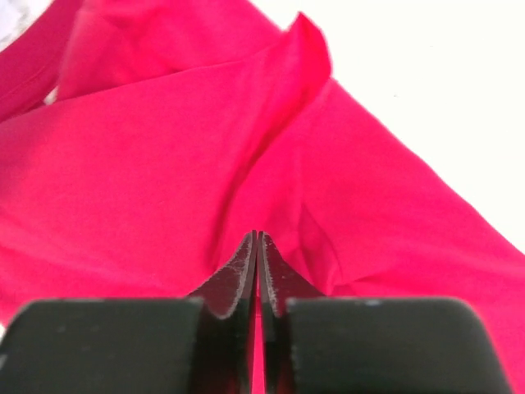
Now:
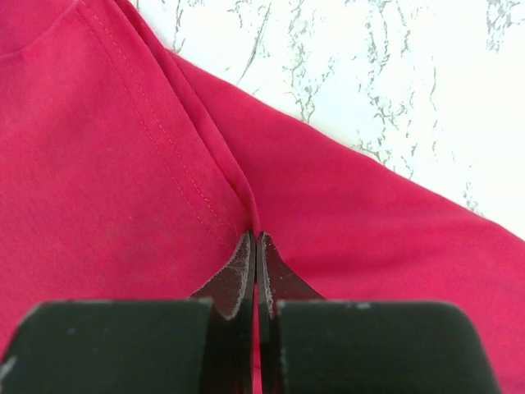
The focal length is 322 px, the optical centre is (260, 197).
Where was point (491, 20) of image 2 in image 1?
out of view
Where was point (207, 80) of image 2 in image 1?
[359, 111]
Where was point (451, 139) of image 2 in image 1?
out of view
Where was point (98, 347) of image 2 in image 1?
on the gripper
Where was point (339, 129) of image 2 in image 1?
[447, 174]
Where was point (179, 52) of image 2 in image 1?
[340, 84]
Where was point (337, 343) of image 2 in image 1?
on the gripper
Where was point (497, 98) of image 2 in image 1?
out of view
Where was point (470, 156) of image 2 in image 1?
out of view
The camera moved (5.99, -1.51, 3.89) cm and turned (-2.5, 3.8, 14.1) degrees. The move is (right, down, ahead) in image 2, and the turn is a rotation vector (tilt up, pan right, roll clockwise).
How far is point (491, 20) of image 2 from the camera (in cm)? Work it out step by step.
Same point in image 1: out of view, so can't triangulate
Depth: about 22.0 cm
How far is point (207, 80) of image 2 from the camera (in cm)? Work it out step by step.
Same point in image 1: (359, 111)
Lens distortion: small
Without the rotation = (359, 111) rotated by (2.5, -3.8, -14.1) degrees = (312, 78)
Shift in x = 312 - 207 = 105 px
Pixels from centre = 312 - 260 = 52 px
Depth = (focal length * move right - pixels from centre * move ahead) / shift = (322 * 5.99 - 52 * 3.89) / 105 = (1928.78 - 202.28) / 105 = 1726.5 / 105 = 16.4 cm
